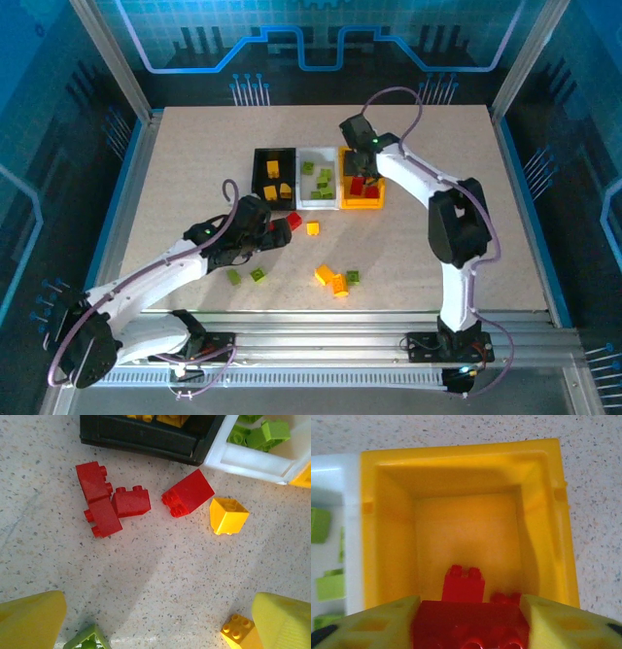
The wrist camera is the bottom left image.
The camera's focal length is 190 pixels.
> If the hand keeps moving straight where it points, how far until the fingertips are level with the black bin at x=146, y=437?
A) 125mm
B) 594mm
C) 272mm
D) 1297mm
A
> is the yellow brick at x=228, y=515 on the gripper's right side
A) Yes
B) No
A
> In this wrist-cam shot, is the black bin at x=146, y=437 on the left or the right side of the fingers?
A) left
B) right
A
> What's the forward offset of the yellow brick at x=228, y=515 from the fingertips along the tool axis?
A) 123mm
B) 38mm
C) 69mm
D) 21mm
A
